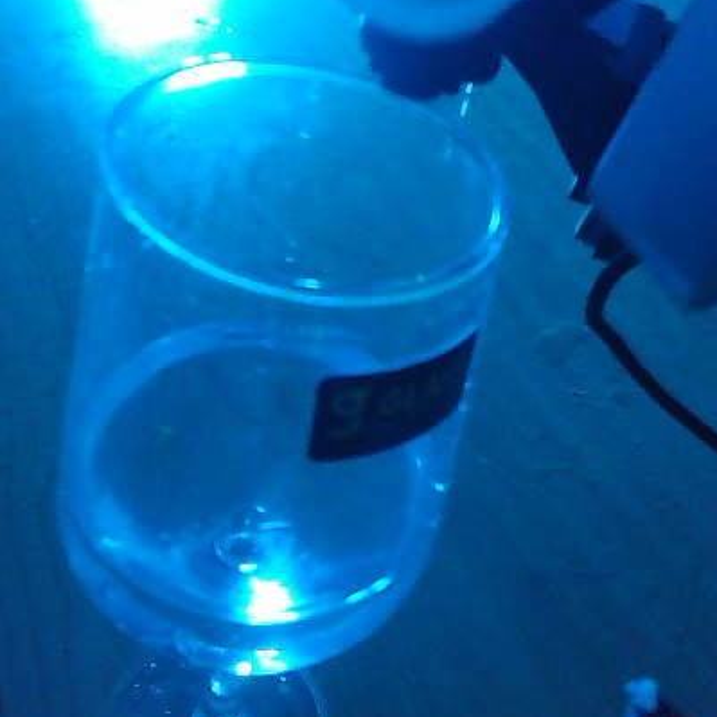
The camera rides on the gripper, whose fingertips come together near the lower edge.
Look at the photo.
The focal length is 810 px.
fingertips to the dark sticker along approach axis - 28 millimetres
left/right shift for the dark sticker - 9 millimetres to the right
